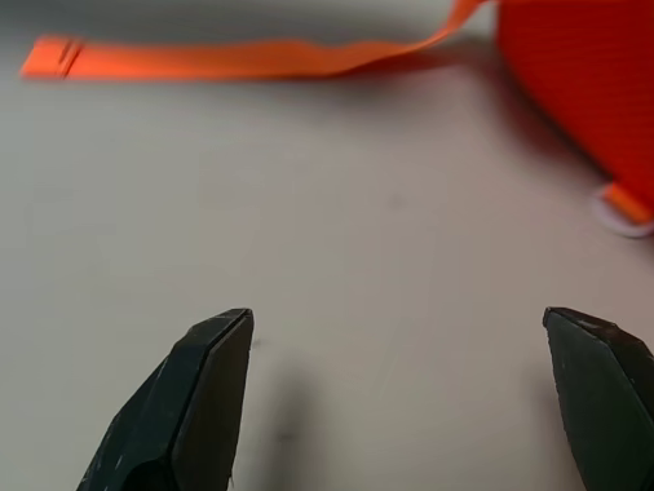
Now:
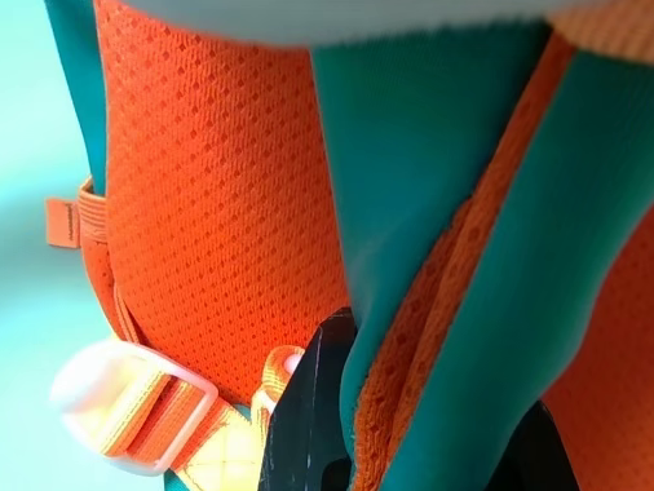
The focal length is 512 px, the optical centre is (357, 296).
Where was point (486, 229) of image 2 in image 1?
out of view
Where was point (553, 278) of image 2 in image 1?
out of view
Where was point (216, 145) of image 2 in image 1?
out of view
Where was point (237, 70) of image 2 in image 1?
out of view
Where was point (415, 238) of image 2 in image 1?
out of view
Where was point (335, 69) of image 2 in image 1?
out of view
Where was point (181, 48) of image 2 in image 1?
out of view
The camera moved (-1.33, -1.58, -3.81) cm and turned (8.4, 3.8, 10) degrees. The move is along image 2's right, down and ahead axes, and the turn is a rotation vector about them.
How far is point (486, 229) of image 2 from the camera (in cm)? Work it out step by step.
In image 1: out of view, so can't triangulate
Depth ≈ 6.0 cm
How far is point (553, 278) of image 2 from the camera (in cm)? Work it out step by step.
In image 1: out of view, so can't triangulate
Depth ≈ 5.8 cm
